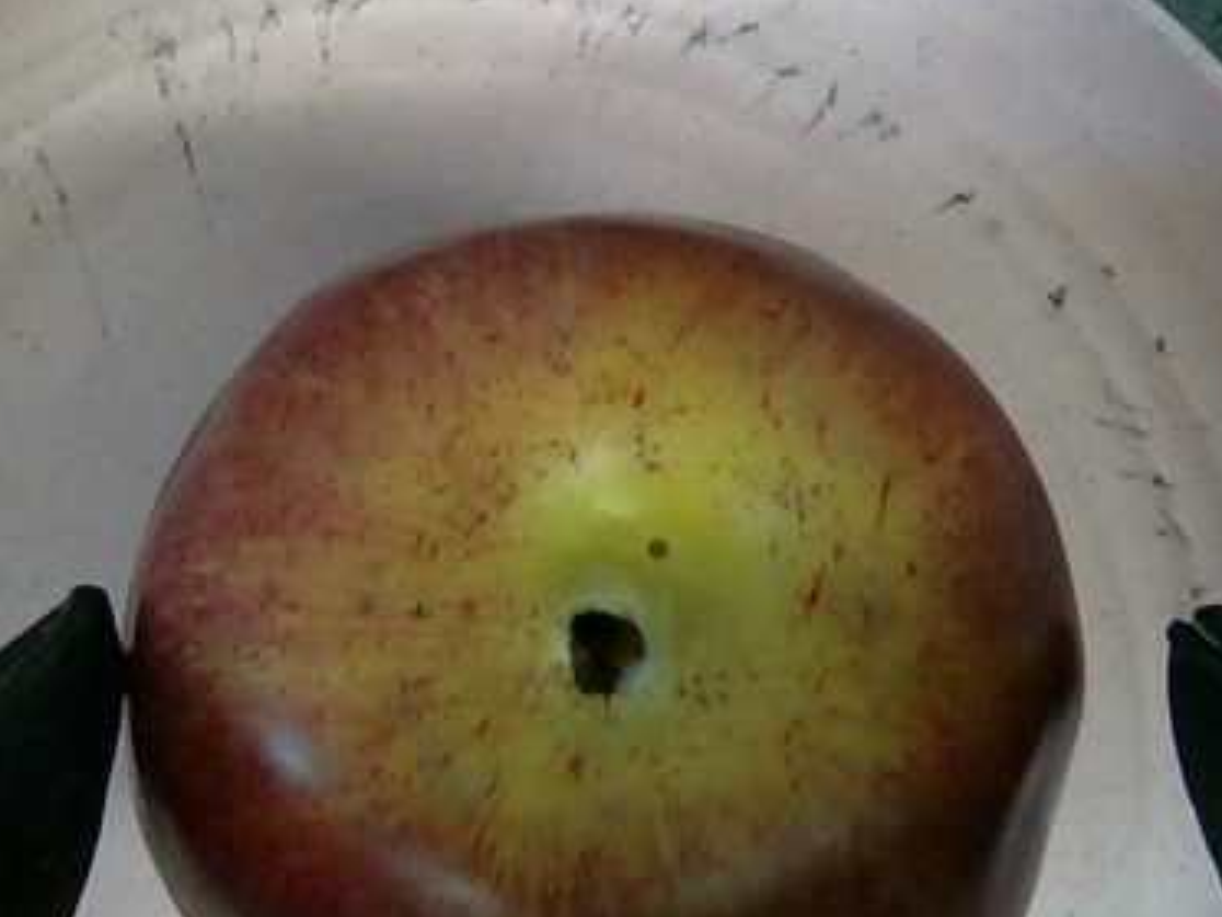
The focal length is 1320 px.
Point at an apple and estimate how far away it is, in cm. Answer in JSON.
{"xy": [606, 612], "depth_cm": 8.6}
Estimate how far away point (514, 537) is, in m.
0.085
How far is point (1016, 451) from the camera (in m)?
0.101
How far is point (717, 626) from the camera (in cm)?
8.5
